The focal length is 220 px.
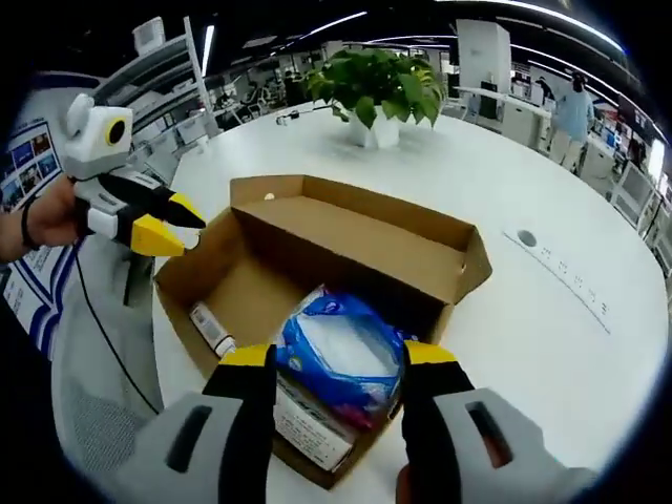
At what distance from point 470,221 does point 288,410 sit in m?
0.358

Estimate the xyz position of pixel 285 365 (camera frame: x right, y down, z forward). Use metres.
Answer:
(-0.045, 0.102, 0.169)

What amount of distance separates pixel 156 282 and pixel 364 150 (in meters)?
0.550

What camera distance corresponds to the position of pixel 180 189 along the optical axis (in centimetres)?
64.1

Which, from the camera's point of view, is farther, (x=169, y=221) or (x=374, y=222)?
(x=374, y=222)

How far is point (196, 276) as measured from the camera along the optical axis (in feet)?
0.846

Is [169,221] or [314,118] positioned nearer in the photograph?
[169,221]

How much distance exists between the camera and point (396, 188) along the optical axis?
15.93 inches

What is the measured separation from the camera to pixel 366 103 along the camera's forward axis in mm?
388

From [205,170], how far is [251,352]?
0.849 metres

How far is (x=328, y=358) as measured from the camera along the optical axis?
0.517 feet

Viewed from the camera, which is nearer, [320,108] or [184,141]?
[320,108]

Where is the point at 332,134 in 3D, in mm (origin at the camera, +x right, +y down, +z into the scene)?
(-16, -390, 692)

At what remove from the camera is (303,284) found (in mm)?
276

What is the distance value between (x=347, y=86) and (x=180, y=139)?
207.5 centimetres

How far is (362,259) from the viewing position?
7.27 inches

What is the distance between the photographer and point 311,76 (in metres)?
0.442

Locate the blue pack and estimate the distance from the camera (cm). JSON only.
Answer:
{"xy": [341, 345], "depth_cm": 16.6}
